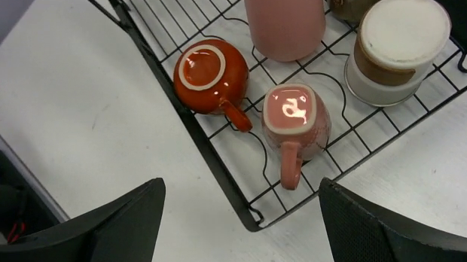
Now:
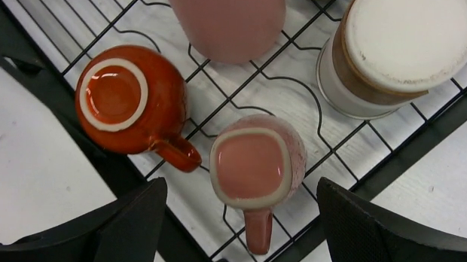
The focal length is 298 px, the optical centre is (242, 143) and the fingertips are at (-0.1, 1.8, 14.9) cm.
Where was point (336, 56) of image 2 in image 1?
[356, 51]
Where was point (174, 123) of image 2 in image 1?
[237, 95]
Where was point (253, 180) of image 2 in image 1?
[290, 116]
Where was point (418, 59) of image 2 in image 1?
[407, 47]
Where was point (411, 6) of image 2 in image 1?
[405, 15]
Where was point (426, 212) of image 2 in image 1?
[428, 189]
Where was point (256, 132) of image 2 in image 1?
[295, 86]
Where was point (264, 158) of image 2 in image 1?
[299, 102]
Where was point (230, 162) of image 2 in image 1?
[276, 104]
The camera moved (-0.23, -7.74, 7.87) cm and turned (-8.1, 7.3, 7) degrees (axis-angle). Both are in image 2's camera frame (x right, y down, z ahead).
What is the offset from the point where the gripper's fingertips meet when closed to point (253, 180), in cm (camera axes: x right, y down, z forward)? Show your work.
Same point in image 1: (290, 116)
Lens distortion: small
Corrected for the turn = (290, 116) rotated by (8.1, -7.3, -7) degrees = (246, 70)
Disparity in y = 70 - 180 = -110 px
Pixels from centre = 70 - 143 = -73 px
Depth = (focal length * move down - pixels from centre * move ahead) / disparity = (298 * (-7.74) - (-73) * 7.87) / (-110) = (-2306.52 - (-574.51)) / (-110) = -1732.01 / (-110) = 15.7 cm
Right of the camera = (x - centre x) * depth / focal length = (253 - 242) * 15.7 / 298 = 0.6 cm
Down from the camera = (y - centre y) * depth / focal length = (180 - 143) * 15.7 / 298 = 1.9 cm
Offset = (right, down, depth) - fingertips = (0.6, 1.9, 15.7) - (-0.1, 1.8, 14.9) = (0.7, 0.1, 0.8) cm
Between the fingers? yes
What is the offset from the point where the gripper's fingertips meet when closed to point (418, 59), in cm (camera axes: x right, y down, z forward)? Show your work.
Same point in image 1: (407, 47)
Lens distortion: small
Corrected for the turn = (407, 47) rotated by (8.1, -7.3, -7) degrees = (354, -12)
Disparity in y = -12 - 59 = -71 px
Pixels from centre = -12 - 143 = -155 px
Depth = (focal length * move down - pixels from centre * move ahead) / disparity = (298 * (-7.74) - (-155) * 7.87) / (-71) = (-2306.52 - (-1219.85)) / (-71) = -1086.67 / (-71) = 15.3 cm
Right of the camera = (x - centre x) * depth / focal length = (418 - 242) * 15.3 / 298 = 9.0 cm
Down from the camera = (y - centre y) * depth / focal length = (59 - 143) * 15.3 / 298 = -4.3 cm
Offset = (right, down, depth) - fingertips = (9.0, -4.3, 15.3) - (-0.1, 1.8, 14.9) = (9.1, -6.1, 0.4) cm
Between the fingers? no
